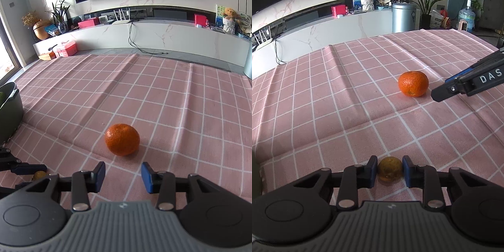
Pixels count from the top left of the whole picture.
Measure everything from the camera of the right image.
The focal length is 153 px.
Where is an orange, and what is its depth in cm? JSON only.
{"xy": [413, 83], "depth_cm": 21.2}
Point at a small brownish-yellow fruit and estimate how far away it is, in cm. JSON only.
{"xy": [390, 167], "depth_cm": 14.0}
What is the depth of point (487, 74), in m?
0.105
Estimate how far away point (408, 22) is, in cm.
128.4
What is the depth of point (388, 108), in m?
0.222
